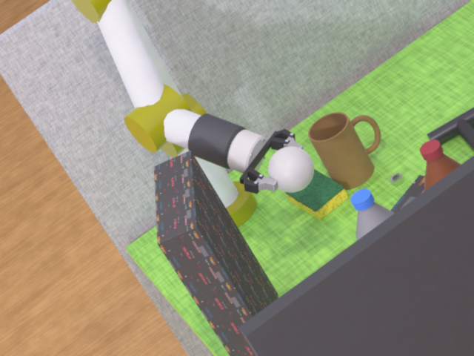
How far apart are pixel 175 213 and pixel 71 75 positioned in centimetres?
50.3

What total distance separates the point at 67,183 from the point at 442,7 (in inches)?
86.95

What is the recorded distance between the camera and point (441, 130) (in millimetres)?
2609

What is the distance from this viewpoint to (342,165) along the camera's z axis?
2614mm

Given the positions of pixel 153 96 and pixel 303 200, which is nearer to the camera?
pixel 153 96

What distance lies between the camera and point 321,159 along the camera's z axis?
8.664 feet

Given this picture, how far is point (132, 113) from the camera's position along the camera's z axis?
245.1 centimetres

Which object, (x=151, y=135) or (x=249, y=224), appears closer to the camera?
(x=151, y=135)

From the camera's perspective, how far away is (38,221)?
483.3 centimetres

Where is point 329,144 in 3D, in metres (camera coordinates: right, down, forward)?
(0.146, -0.053, 2.591)

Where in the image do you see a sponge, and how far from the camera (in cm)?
(319,196), 262.3 cm

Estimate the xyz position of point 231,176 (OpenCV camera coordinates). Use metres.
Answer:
(-0.010, -0.003, 2.829)

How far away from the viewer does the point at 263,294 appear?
2.423 m

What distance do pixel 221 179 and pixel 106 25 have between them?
36.5cm

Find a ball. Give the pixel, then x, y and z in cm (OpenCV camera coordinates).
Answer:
(291, 169), at (7.8, -1.2, 235.5)

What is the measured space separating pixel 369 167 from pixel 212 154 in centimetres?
34.0

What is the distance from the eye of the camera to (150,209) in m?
2.830

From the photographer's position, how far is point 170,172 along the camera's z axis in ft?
7.685

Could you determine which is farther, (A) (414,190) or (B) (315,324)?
(A) (414,190)
